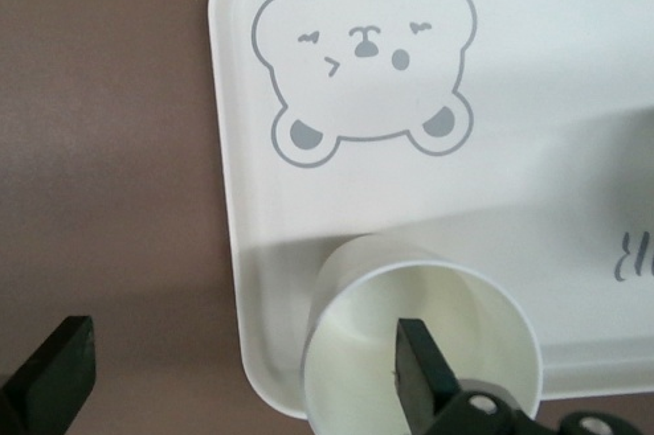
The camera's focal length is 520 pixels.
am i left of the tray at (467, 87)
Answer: Yes.
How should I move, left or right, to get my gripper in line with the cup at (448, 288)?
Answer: right
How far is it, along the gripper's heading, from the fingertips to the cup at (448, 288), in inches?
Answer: 2.9
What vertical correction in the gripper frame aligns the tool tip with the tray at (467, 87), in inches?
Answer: up: 3.4
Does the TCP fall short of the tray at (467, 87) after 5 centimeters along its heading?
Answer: Yes.
